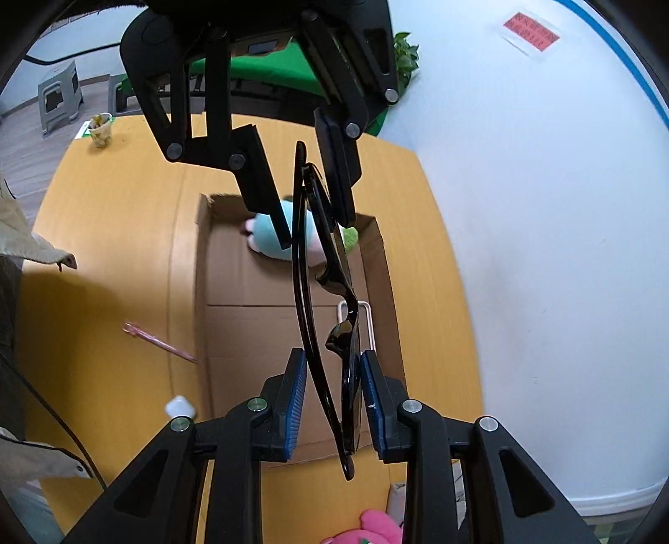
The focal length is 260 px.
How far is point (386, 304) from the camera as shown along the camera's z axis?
0.499 meters

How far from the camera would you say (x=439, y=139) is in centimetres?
76.4

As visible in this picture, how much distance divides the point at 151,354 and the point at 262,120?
62.4 cm

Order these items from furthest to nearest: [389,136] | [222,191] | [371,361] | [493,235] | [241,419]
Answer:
[389,136] → [493,235] → [222,191] → [371,361] → [241,419]

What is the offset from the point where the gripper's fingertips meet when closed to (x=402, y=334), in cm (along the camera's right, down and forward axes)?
(15.7, 6.9, 42.1)

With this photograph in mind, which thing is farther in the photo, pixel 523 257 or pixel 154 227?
pixel 523 257

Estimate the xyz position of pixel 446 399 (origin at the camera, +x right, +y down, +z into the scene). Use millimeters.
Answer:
(290, 280, 554)

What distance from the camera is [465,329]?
66.1cm

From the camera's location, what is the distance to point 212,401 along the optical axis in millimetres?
346

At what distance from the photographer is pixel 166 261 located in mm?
381

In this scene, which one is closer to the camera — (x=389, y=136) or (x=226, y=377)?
(x=226, y=377)

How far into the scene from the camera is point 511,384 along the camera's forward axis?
0.564 metres

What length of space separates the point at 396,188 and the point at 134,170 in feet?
2.315

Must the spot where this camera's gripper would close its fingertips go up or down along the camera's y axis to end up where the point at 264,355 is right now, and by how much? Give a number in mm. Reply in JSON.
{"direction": "down", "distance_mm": 77}

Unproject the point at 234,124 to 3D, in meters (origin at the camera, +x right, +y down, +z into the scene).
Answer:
(-0.249, -0.420, 0.533)

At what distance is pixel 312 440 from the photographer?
389 millimetres

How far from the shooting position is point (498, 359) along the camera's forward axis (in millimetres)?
616

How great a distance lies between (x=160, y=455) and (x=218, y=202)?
39.7 centimetres

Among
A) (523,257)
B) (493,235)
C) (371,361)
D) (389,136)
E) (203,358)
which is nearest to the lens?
(371,361)

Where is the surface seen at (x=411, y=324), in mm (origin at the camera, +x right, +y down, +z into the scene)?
(186, 86, 572)

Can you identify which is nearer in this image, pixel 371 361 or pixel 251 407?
pixel 251 407

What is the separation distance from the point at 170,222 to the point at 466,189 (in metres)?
0.822

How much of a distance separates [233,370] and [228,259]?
193 mm

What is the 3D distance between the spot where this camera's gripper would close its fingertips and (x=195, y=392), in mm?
329

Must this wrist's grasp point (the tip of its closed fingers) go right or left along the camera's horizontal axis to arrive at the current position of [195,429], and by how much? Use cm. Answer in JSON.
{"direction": "left", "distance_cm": 4.4}

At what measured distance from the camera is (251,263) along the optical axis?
445mm

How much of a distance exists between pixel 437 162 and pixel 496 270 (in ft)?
1.456
